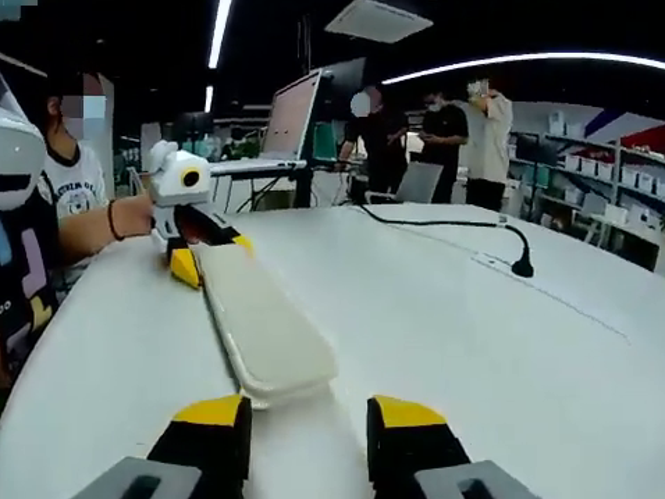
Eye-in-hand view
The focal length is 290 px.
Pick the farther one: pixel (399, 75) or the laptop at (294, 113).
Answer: pixel (399, 75)
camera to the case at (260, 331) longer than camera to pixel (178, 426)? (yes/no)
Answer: yes
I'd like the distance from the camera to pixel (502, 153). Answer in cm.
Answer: 172
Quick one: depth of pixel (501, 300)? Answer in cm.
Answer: 30
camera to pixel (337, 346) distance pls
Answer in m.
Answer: 0.21
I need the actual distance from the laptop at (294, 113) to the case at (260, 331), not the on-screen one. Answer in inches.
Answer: 27
